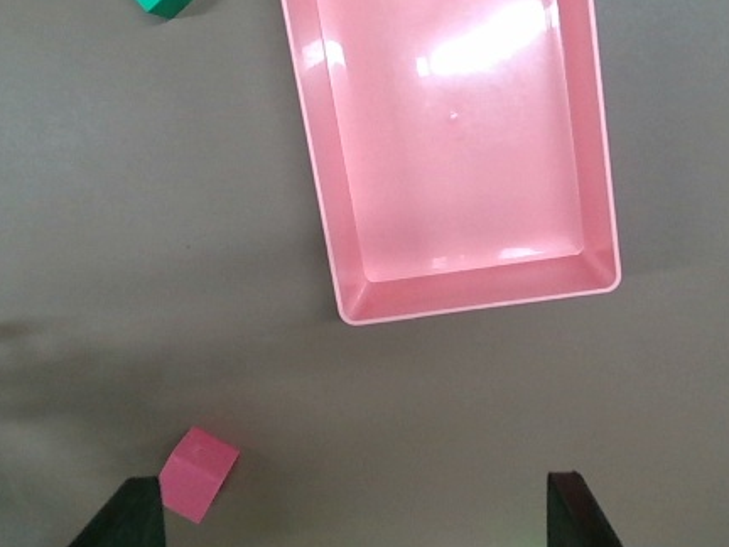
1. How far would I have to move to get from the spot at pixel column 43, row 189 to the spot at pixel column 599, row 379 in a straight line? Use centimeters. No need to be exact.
It comes to 61 centimeters.
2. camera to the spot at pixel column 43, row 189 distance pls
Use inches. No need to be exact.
Close to 27 inches.
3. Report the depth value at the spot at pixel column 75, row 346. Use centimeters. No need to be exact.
Estimated at 73 centimeters.
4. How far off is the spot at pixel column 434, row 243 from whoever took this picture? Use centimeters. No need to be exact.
The camera is 65 centimeters from the spot at pixel column 434, row 243.
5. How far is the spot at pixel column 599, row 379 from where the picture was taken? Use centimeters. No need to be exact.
The camera is 66 centimeters from the spot at pixel column 599, row 379.
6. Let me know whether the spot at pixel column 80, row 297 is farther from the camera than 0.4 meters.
Yes.
